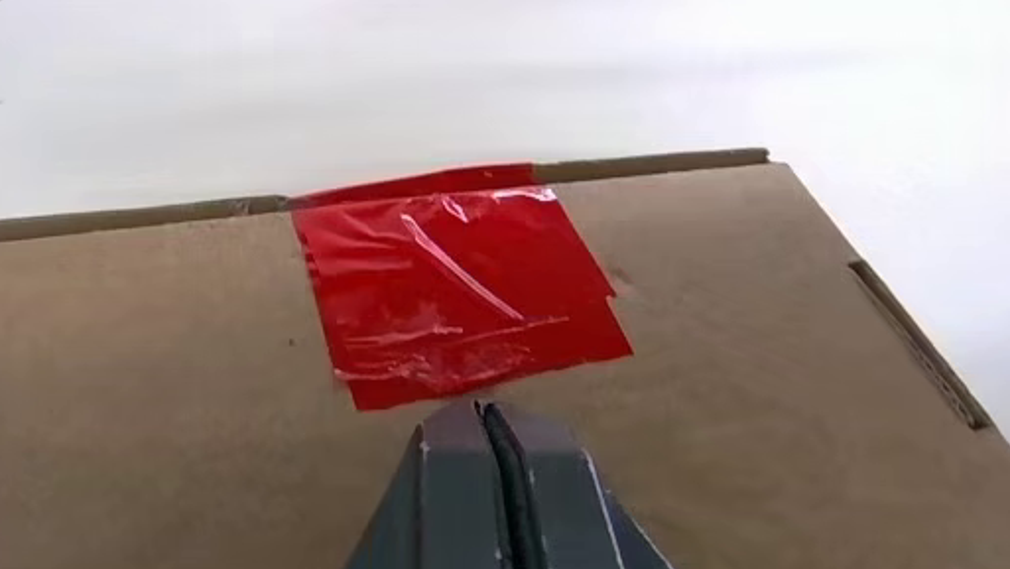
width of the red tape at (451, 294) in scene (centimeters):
5
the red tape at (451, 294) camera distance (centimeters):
12
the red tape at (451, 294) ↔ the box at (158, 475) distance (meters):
0.05
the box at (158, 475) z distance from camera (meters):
0.10
